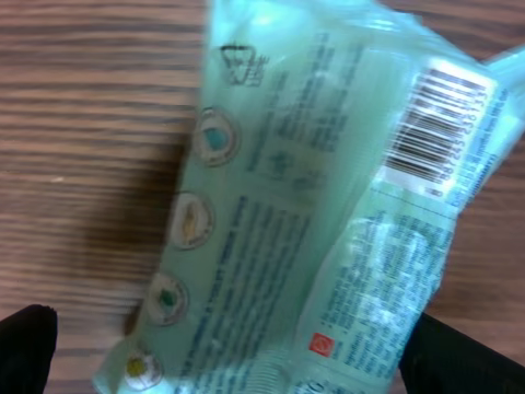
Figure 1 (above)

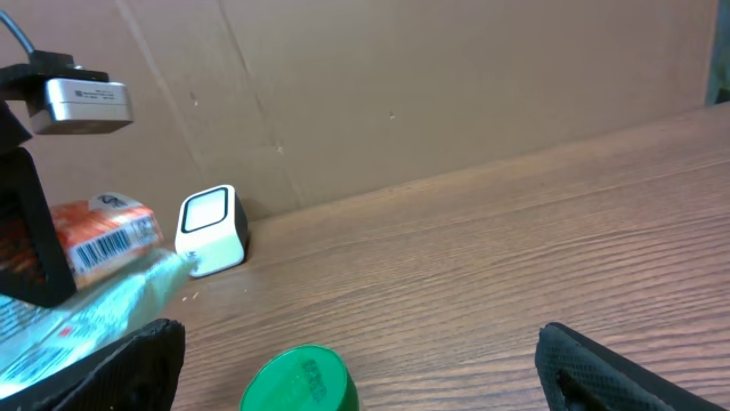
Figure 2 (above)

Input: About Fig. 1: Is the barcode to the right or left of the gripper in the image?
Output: Right.
